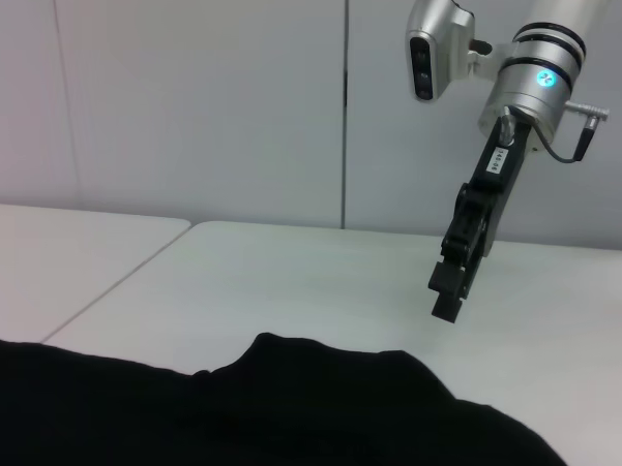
Give the depth of the point at column 198, row 310 relative to the camera. Answer in cm. No need to be exact. Don't use digits.

fifty-nine centimetres

Give the depth of the point at column 420, row 372 relative to the camera. Answer in cm. No need to be exact. Don't use digits.

forty-seven centimetres

Give the depth of the point at column 119, row 301 relative to the camera. Answer in cm. No need to be exact. Don't use digits.

sixty-one centimetres

Give the depth of the point at column 227, row 302 relative to the camera. Answer in cm. No need to be exact. Don't use digits.

sixty-one centimetres

Give the depth of the point at column 194, row 50 relative to the camera. Answer in cm. No need to be exact. Don't use digits.

eighty centimetres

Give the depth of the point at column 129, row 233 relative to the camera. Answer in cm. No need to be exact. Don't use digits.

eighty centimetres

